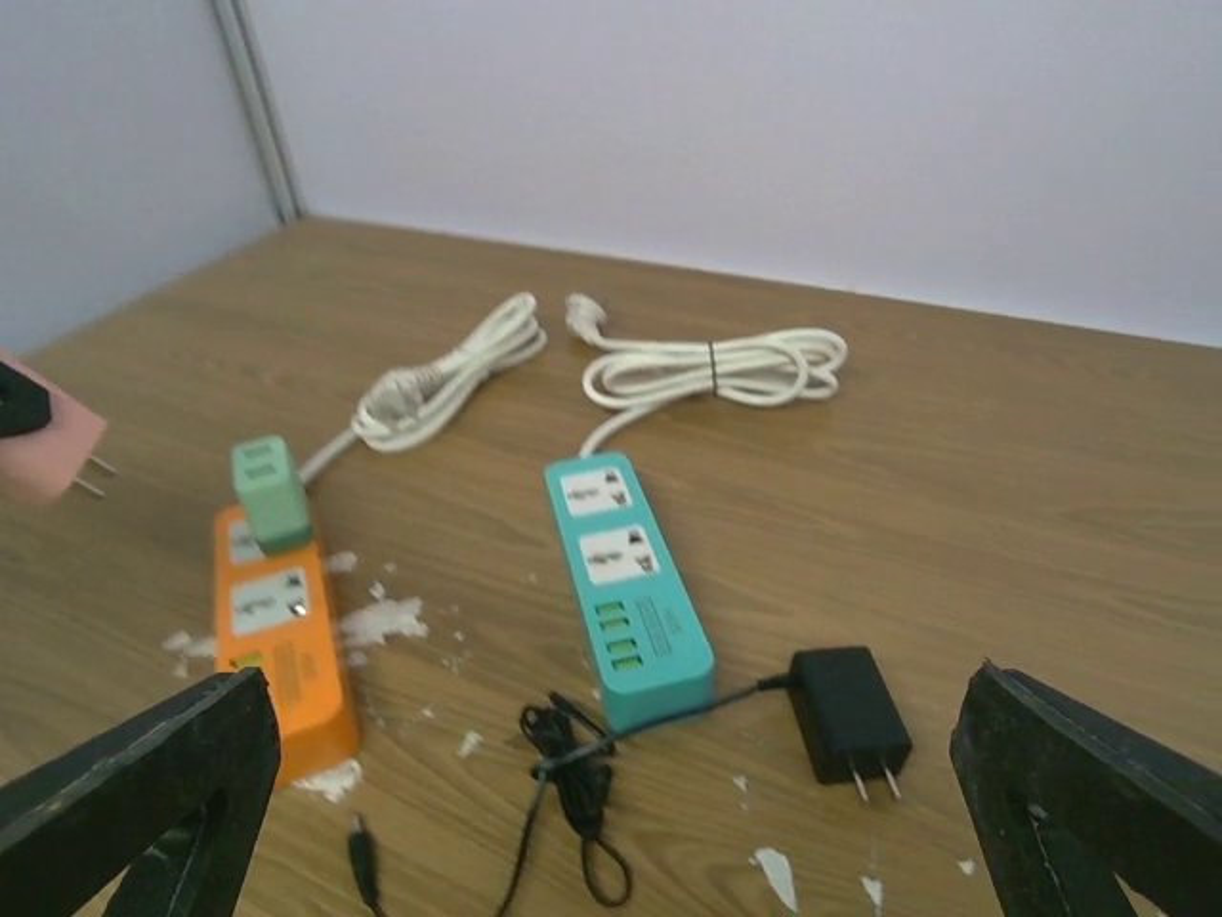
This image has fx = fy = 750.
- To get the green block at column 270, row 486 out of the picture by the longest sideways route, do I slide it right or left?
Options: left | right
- right
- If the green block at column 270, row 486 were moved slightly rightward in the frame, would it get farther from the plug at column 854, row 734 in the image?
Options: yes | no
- no
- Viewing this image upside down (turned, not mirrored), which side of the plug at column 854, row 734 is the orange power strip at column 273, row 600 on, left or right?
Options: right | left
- right
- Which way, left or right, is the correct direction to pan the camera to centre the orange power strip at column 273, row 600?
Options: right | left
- left
